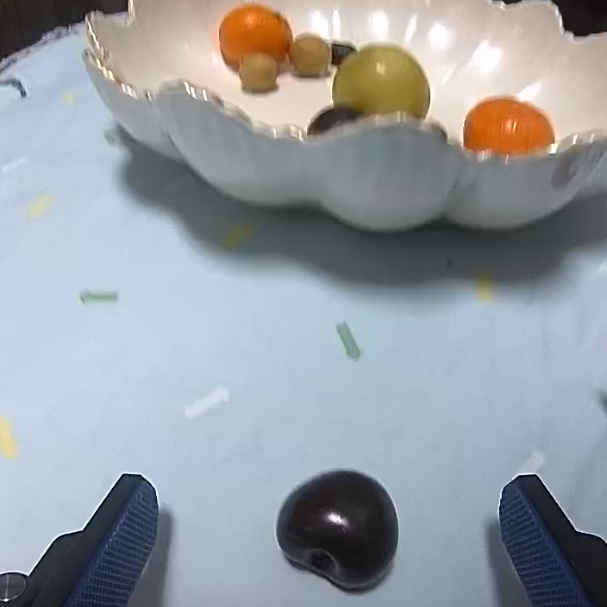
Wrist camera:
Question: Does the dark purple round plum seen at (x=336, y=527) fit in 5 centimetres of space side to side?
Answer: Yes

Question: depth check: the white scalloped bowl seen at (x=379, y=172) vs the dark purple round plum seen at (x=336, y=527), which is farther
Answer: white scalloped bowl

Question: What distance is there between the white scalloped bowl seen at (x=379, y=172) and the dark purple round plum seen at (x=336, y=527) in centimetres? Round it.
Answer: 10

